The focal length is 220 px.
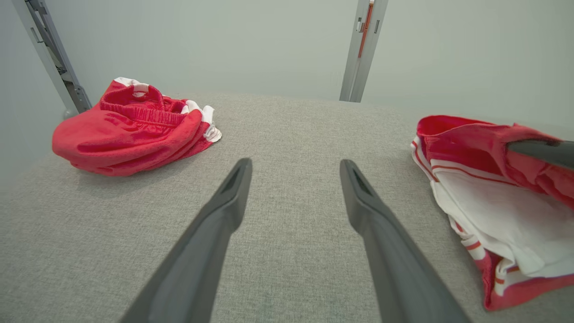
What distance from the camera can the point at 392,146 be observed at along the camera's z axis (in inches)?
12.42

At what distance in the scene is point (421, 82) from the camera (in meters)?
0.73

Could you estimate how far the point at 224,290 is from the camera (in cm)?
17.0

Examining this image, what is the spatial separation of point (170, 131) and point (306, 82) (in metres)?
0.58

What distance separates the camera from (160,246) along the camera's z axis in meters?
0.19

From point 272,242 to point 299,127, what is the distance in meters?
0.20

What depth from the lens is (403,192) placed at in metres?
0.25

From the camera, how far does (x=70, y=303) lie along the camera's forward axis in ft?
0.51

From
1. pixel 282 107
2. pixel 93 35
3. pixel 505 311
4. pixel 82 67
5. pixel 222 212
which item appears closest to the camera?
pixel 222 212

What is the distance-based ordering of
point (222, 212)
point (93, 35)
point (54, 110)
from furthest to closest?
point (93, 35)
point (54, 110)
point (222, 212)

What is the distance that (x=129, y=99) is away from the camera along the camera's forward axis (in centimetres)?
29.9

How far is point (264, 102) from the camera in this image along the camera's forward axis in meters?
0.43

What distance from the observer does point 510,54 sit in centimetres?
65.4

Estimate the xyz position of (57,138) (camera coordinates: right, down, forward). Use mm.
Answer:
(-221, -14, 201)

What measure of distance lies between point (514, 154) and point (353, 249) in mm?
152

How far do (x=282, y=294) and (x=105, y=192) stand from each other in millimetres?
215

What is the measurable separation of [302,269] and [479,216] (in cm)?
18.0

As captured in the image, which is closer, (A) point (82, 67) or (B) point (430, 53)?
(B) point (430, 53)

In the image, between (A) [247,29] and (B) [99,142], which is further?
(A) [247,29]

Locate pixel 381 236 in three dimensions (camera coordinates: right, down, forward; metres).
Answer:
(0.030, 0.027, 0.070)

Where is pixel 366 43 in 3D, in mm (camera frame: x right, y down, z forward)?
(247, -343, 674)

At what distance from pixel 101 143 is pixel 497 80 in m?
1.04
